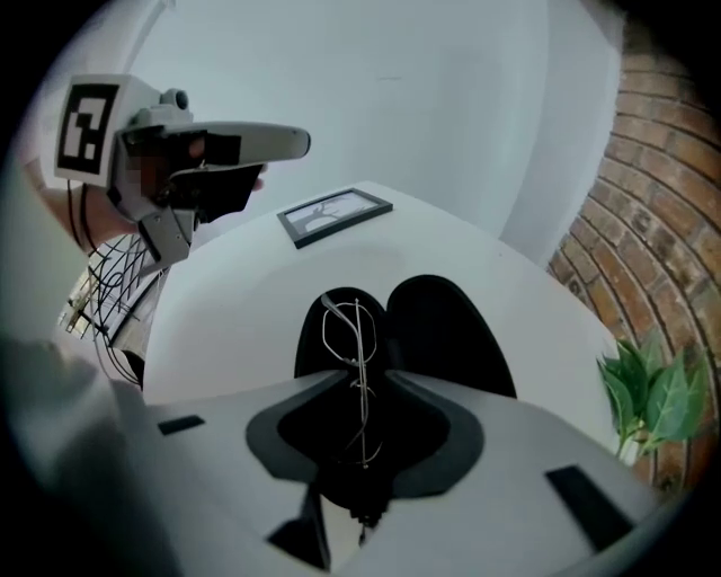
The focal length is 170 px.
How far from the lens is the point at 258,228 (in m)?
0.328

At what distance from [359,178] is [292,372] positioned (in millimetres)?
627

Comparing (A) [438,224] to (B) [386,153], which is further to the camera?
(B) [386,153]

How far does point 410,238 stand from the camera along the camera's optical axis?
0.854ft

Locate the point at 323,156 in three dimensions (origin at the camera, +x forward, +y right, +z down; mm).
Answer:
(518, -148, -472)

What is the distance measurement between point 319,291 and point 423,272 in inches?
5.21

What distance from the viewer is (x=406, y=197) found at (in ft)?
1.218

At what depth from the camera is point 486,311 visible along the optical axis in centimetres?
16.7

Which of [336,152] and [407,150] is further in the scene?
[336,152]

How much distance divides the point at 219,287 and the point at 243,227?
19.9 cm

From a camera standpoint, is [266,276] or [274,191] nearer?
[266,276]

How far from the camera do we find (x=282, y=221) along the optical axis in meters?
0.313

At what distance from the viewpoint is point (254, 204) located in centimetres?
74.0

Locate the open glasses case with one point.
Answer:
[451,328]

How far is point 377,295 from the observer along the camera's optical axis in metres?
0.191

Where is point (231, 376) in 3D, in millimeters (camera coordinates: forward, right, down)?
(136, -137, 94)

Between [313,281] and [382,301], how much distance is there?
3.65 inches

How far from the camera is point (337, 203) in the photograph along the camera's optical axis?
350 mm
